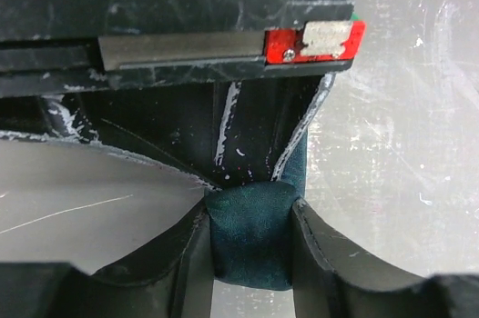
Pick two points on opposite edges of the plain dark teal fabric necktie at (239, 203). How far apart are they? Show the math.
True span ≈ 3.1 cm
Edge pixels: (205, 199), (290, 211)
Span in pixels = √((290 − 205)² + (211 − 199)²) = 86 px
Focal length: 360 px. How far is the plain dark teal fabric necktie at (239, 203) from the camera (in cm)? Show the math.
Depth = focal length × true span / span in pixels = 360 × 3.1 / 86 = 13.0 cm
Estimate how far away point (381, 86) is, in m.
0.15
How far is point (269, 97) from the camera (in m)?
0.11
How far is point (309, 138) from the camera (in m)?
0.16
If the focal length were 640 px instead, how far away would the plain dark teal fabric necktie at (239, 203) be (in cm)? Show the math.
Depth = focal length × true span / span in pixels = 640 × 3.1 / 86 = 23.1 cm
